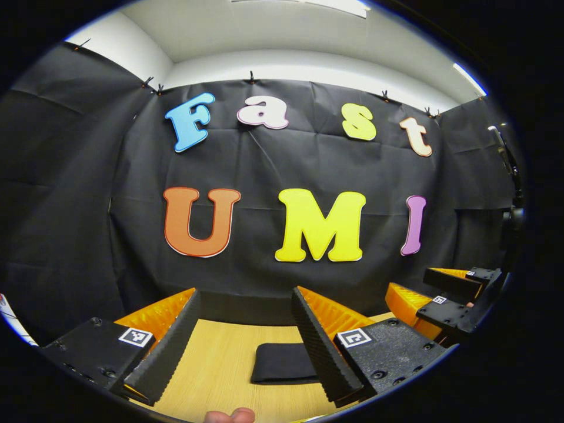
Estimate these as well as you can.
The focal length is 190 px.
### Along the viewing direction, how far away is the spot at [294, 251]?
62.2cm

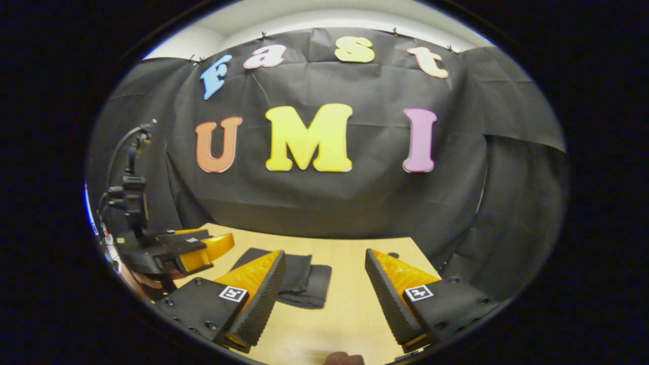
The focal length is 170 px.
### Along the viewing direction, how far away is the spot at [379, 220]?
70.0cm

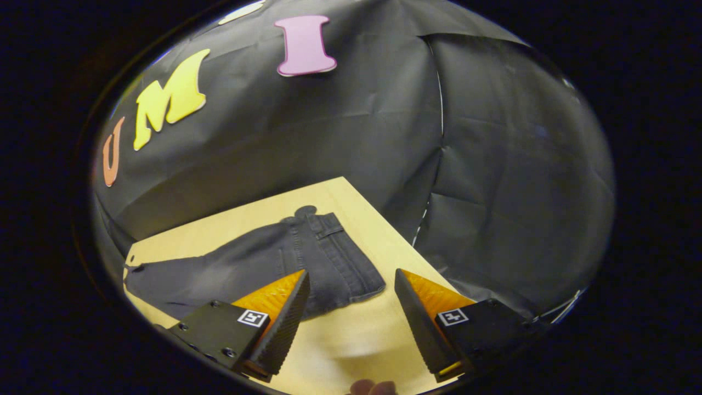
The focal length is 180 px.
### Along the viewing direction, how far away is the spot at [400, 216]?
72.7cm

